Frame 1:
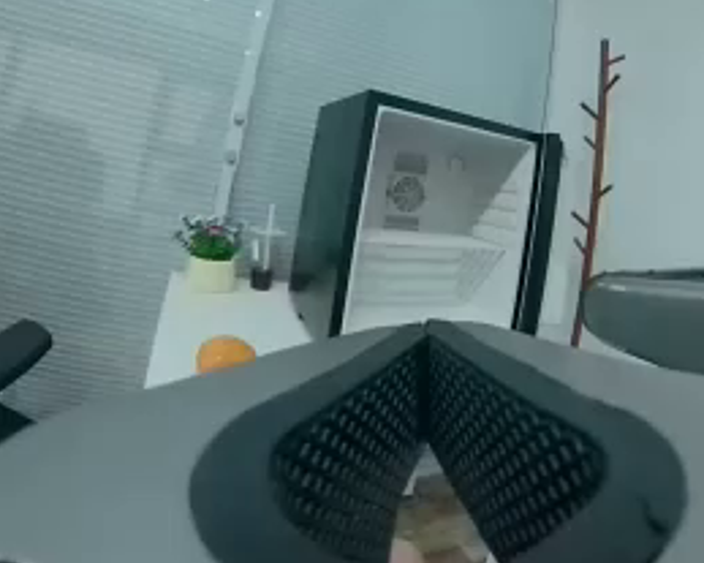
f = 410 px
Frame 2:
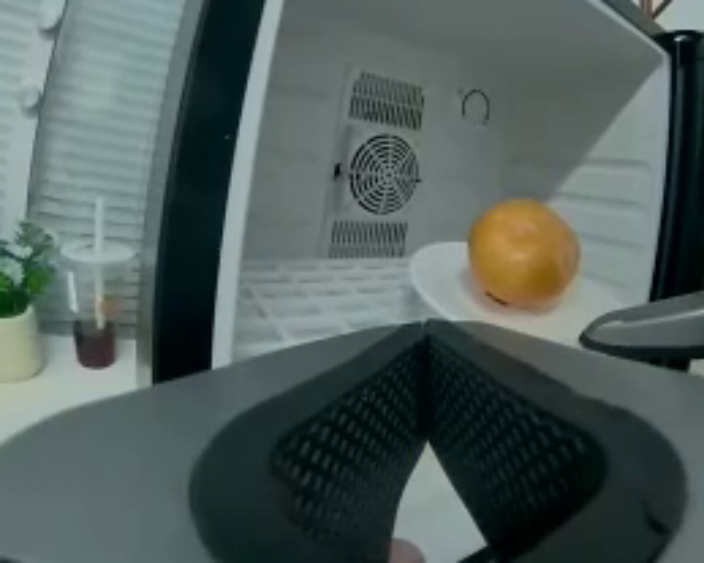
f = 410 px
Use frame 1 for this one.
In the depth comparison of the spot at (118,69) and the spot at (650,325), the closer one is the spot at (650,325).
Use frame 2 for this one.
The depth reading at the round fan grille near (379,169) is 39.4 cm.
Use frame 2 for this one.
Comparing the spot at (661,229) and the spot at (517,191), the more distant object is the spot at (517,191).
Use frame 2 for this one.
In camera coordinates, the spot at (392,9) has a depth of 26.8 cm.
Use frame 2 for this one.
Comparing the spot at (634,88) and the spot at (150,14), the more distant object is the spot at (150,14).
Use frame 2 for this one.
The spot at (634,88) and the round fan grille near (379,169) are 27.1 cm apart.
